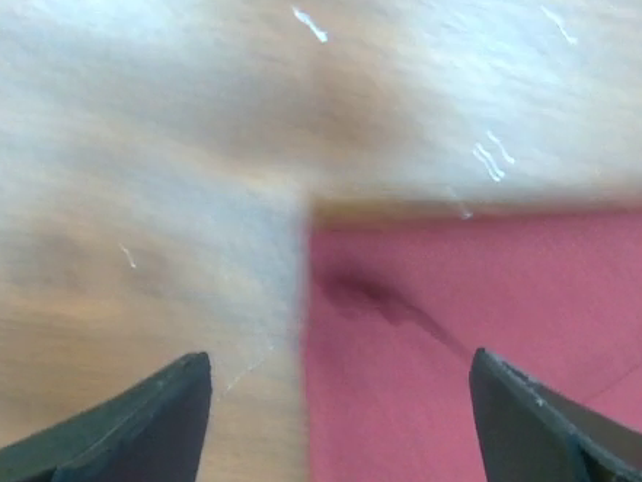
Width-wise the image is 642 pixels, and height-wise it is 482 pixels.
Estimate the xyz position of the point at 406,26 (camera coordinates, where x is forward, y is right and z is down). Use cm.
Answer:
(20.2, 3.0, -7.3)

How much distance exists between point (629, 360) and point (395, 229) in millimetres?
126

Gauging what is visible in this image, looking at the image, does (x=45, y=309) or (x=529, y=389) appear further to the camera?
(x=45, y=309)

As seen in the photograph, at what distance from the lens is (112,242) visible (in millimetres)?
232

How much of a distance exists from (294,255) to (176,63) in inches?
3.25

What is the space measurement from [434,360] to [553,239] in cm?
7.3

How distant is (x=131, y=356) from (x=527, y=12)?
0.681 feet

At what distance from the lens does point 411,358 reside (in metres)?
0.250

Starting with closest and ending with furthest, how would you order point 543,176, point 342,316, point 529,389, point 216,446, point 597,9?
point 529,389
point 597,9
point 543,176
point 342,316
point 216,446

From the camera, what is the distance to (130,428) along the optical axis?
9.3cm

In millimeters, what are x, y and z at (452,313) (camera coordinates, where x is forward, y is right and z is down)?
(241, 56, 31)

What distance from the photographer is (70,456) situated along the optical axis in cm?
7.9

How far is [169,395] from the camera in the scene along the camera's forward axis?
0.369 feet

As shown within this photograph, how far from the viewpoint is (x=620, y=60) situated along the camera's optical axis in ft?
0.671

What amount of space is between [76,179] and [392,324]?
0.138m

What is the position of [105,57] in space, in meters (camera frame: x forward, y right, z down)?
(0.207, -0.075, -0.063)

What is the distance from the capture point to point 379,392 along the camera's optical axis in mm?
257

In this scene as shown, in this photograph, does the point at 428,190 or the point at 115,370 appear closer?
the point at 428,190

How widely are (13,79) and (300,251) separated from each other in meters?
0.119

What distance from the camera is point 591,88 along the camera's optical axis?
0.208m

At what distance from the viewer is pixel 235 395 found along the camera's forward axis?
259 millimetres

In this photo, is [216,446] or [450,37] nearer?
[450,37]

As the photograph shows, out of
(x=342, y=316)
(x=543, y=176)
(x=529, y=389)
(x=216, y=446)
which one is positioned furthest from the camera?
(x=216, y=446)
